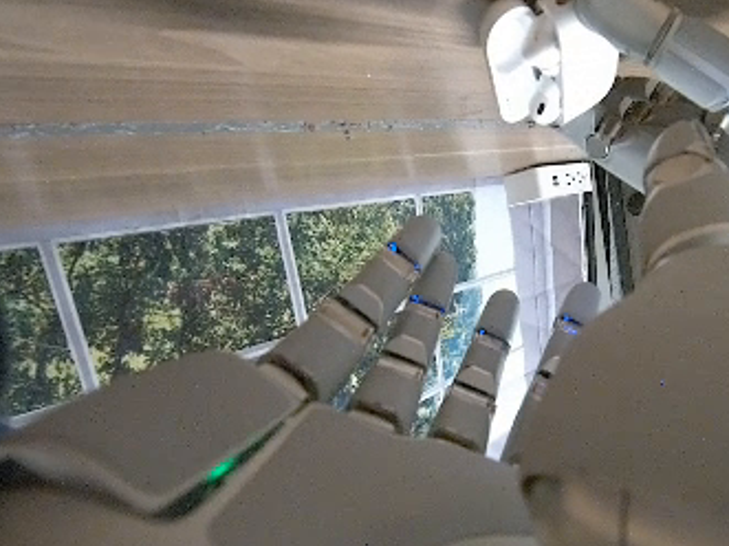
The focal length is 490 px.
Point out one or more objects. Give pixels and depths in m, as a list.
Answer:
- case (538, 56): 0.186 m

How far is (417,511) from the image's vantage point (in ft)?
0.199

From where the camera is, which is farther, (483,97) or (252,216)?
(252,216)

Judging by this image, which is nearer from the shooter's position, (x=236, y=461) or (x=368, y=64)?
(x=236, y=461)

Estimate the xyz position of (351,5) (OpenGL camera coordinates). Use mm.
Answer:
(-1, 83, -184)

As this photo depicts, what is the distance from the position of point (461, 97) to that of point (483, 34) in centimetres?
12.4

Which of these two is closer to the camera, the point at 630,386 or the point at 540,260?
the point at 630,386

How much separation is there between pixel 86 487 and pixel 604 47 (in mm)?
200

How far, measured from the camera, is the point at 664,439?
0.047 meters

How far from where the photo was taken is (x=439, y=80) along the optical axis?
0.907 ft

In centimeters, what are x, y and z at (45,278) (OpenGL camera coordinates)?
(-25.7, -1.0, -49.5)

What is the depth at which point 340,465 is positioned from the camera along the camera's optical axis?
2.67 inches

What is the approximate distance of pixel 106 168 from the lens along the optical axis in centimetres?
34.8

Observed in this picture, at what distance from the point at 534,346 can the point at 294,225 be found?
48.5 cm

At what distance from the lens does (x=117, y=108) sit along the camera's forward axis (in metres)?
0.250

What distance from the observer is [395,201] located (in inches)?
26.49

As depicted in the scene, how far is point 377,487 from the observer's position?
0.065 m
